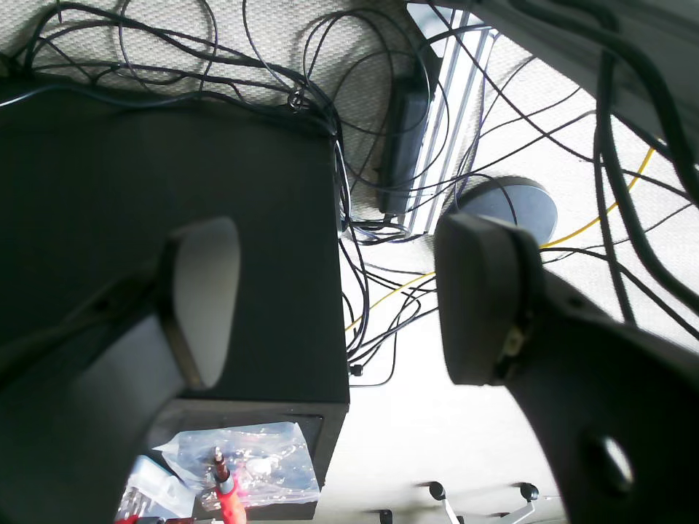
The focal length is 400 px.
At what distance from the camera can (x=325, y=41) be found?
0.385m

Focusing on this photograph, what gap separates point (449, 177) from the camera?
18.42 inches

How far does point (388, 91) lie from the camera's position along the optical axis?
412 millimetres

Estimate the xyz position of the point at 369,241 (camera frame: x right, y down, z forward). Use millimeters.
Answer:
(26, -26, 515)

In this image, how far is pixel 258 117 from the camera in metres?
0.416

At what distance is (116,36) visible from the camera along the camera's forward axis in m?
0.379

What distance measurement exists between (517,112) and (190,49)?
34.2 cm

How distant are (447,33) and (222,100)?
0.238 metres

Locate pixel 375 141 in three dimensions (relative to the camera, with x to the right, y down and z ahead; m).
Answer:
(0.029, -0.134, 0.444)

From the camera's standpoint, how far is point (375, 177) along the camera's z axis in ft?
1.536

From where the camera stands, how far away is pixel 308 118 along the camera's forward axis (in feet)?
1.412

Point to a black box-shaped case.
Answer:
(92, 219)

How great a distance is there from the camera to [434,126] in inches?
17.03

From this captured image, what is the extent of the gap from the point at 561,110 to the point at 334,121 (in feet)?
0.799

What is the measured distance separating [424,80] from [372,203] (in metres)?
0.147
